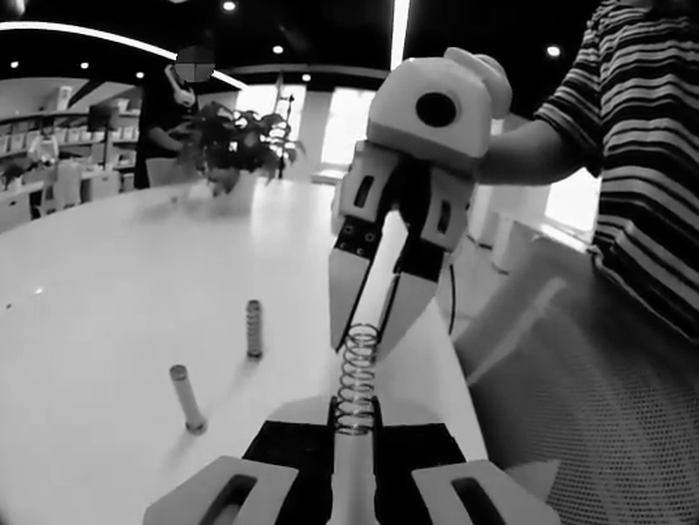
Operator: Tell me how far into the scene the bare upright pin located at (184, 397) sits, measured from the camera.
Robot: About 5.3in.
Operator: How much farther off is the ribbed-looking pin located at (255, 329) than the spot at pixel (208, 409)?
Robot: About 2.3in.
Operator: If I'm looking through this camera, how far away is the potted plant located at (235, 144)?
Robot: About 25.8in.
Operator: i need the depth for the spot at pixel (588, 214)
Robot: About 107.7in.
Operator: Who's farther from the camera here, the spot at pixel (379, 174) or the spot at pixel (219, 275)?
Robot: The spot at pixel (219, 275).
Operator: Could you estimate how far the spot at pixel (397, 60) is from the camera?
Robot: About 115.9in.
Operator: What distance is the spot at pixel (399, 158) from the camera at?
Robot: About 6.6in.
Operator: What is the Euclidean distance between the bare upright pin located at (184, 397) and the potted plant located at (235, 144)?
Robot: About 27.2in.
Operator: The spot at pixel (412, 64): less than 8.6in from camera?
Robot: Yes.
